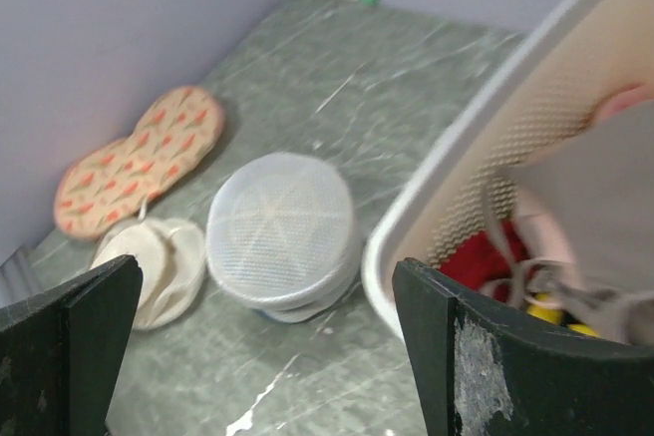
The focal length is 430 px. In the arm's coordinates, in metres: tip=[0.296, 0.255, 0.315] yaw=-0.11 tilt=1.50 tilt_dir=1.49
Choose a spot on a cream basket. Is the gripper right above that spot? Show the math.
Cream basket: at (614, 39)
Where the gripper would land: (414, 419)
Gap right in the image ≈ 0.222 m
Gap up in the image ≈ 0.239 m
Image right, in the arm's axes = (cos(yaw), sin(yaw)) = (cos(-0.11), sin(-0.11)) = (0.994, -0.110)
Image up, in the arm's axes = (-sin(yaw), cos(yaw)) = (0.110, 0.994)
Move = gap right · image right + gap up · image up = 0.222 · (0.994, -0.110) + 0.239 · (0.110, 0.994) = (0.247, 0.213) m
New position = tip + move = (0.296, 0.255) + (0.247, 0.213) = (0.543, 0.468) m
Distance to move = √(0.247² + 0.213²) = 0.326 m
Lined up (within 0.02 m)? 0.326 ≥ 0.02, so no
